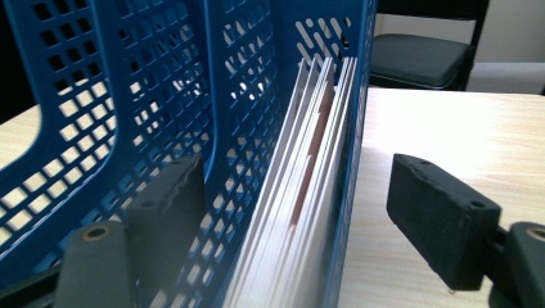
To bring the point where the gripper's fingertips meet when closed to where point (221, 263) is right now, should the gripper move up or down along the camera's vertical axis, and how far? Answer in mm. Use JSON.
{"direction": "down", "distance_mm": 72}

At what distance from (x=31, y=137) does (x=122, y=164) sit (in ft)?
1.065

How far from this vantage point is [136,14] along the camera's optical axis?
0.207 meters

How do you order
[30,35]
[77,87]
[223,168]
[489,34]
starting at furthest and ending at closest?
[489,34] → [77,87] → [30,35] → [223,168]

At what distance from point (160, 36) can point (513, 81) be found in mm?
1609

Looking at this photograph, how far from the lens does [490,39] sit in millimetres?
1275

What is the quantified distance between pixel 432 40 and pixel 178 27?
115.3 centimetres

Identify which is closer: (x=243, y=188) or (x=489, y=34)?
(x=243, y=188)

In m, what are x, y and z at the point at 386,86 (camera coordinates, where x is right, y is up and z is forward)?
(0.395, 0.235, 0.957)

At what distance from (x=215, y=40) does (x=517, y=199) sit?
0.280 m

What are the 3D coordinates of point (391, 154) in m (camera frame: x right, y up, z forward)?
(0.130, 0.000, 0.301)

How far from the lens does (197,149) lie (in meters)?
0.312

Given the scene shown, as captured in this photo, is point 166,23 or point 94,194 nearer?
point 94,194

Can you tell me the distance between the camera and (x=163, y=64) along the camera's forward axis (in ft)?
0.785

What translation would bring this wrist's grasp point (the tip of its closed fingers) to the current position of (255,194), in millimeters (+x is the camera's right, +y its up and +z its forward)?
(-24, -28, 139)

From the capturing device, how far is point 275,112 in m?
0.280

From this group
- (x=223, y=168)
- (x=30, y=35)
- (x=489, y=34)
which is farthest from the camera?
(x=489, y=34)

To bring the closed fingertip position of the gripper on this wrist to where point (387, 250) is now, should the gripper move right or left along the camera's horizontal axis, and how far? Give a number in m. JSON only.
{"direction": "right", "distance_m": 0.082}

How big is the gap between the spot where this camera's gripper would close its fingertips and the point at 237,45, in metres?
0.114

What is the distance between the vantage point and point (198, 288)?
181mm

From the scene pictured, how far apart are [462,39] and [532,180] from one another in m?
1.230

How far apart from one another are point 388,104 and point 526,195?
0.597 feet

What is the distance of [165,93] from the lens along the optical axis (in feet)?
0.830

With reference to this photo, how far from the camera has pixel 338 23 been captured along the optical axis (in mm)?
243

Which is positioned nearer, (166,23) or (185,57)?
(166,23)

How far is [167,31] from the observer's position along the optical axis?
0.239 m

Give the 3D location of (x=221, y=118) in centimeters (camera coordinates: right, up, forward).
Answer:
(-3.2, 2.3, 18.0)
